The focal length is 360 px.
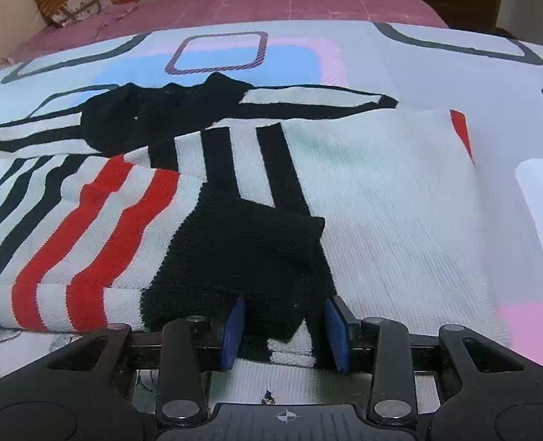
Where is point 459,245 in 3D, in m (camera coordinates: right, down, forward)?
(0.101, 0.014, 0.175)

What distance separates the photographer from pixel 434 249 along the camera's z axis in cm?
17.5

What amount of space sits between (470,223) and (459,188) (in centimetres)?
2.7

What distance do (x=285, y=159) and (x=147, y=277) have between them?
112 mm

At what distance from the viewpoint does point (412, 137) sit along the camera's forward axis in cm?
22.7

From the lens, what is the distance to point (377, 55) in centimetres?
35.4

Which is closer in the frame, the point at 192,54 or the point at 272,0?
the point at 192,54

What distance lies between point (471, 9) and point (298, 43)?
313.4 cm

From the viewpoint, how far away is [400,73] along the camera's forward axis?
325mm

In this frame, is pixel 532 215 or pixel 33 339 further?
pixel 532 215

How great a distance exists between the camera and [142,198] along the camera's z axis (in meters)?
0.20

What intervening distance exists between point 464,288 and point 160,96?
286mm

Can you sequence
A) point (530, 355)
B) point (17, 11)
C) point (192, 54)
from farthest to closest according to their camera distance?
point (17, 11) → point (192, 54) → point (530, 355)

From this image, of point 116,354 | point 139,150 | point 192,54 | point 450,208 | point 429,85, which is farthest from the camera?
point 192,54

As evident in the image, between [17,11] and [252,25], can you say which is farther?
[17,11]

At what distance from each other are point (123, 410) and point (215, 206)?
14.2 cm

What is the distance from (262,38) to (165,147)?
23.7 cm

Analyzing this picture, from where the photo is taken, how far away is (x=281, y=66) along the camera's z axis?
33.9cm

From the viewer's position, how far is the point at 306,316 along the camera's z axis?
6.15 inches

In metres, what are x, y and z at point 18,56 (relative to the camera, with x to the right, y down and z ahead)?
(-1.108, -0.709, 1.161)

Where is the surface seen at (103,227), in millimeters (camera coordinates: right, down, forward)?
(-95, 4, 187)

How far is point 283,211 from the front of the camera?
19.3cm

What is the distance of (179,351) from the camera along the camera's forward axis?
7.9 centimetres
